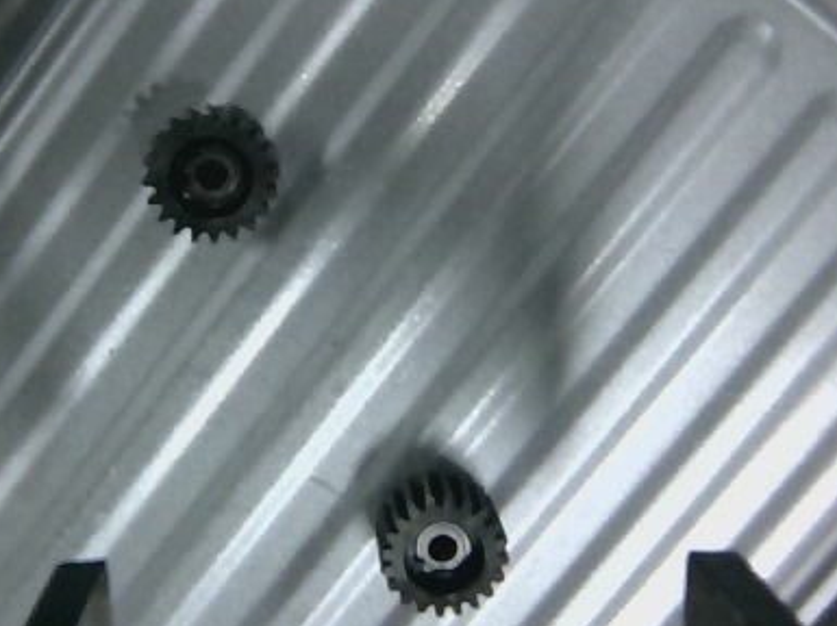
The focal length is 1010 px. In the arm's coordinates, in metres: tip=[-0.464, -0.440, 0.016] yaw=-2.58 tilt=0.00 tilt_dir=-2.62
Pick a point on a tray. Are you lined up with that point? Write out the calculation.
Tray: pixel (661, 135)
Going straight down, the gripper lands at: (390, 570)
Offset right in the image ≈ 0.046 m
Offset up in the image ≈ 0.071 m
Image right, in the arm's axes = (cos(yaw), sin(yaw)) = (cos(-2.58), sin(-2.58)) = (-0.846, -0.533)
Image up, in the arm's axes = (-sin(yaw), cos(yaw)) = (0.533, -0.846)
Move = offset right · image right + offset up · image up = 0.046 · (-0.846, -0.533) + 0.071 · (0.533, -0.846) = (-0.001, -0.085) m
Target = tip + move = (-0.464, -0.440) + (-0.001, -0.085) = (-0.465, -0.525) m
Length of the move = √((-0.001)² + (-0.085)²) = 0.085 m
Lined up (within 0.02 m)? 0.085 ≥ 0.02, so no
